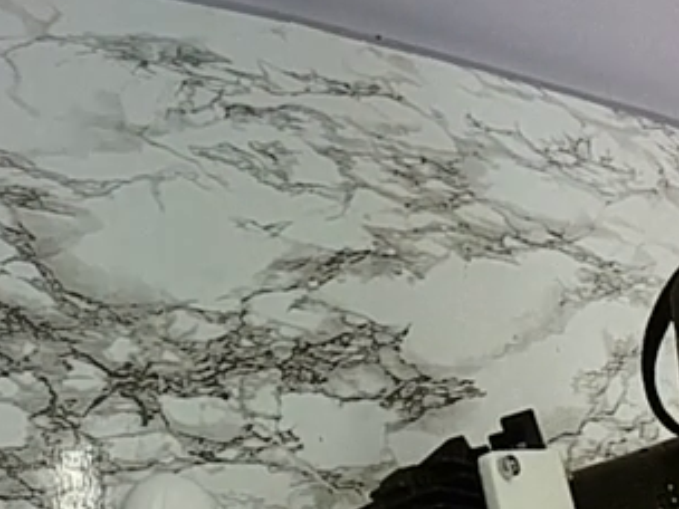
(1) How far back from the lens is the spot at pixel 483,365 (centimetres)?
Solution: 43.2 centimetres
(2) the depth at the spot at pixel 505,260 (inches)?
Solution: 19.8 inches
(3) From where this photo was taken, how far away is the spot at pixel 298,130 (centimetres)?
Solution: 49.2 centimetres
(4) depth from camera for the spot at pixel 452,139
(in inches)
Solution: 22.3 inches
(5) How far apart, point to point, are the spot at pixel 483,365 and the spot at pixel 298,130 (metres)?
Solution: 0.193 metres
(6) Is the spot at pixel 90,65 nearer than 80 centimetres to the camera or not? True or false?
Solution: true
